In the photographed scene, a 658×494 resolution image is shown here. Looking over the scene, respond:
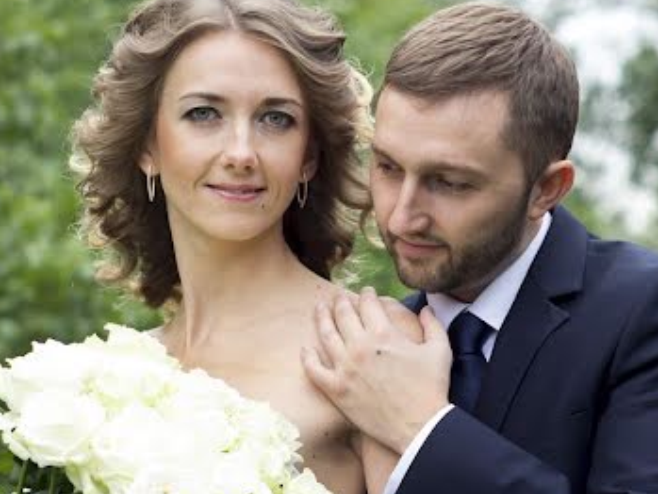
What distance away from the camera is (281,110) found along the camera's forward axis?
130 inches

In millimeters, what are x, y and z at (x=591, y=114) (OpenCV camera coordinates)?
(3029, -1539, 25898)

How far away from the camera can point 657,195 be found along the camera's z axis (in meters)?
25.2

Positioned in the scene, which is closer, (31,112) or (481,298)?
(481,298)

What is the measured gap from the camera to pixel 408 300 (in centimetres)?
336

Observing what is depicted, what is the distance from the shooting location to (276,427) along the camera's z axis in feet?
9.39

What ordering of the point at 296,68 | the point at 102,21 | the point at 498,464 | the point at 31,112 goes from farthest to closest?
the point at 102,21
the point at 31,112
the point at 296,68
the point at 498,464

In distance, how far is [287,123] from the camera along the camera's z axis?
10.9 feet

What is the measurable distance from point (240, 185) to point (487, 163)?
43cm

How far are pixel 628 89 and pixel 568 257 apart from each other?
2140cm

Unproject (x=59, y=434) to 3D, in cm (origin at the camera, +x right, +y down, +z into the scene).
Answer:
(-32, 22, 270)

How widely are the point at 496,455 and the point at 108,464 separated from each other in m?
0.49

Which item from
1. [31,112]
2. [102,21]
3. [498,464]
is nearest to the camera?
[498,464]

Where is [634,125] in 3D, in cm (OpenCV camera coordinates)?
(333, -133, 2437)

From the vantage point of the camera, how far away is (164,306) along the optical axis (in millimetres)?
3665

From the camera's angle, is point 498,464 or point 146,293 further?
point 146,293

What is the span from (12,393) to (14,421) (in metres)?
0.04

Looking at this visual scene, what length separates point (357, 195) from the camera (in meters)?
3.44

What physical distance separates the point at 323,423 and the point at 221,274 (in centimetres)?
35

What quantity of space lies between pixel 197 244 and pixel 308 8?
393 mm

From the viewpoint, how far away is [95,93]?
11.5 ft

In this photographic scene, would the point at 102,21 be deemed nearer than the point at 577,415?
No

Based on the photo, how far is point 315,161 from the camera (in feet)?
11.2
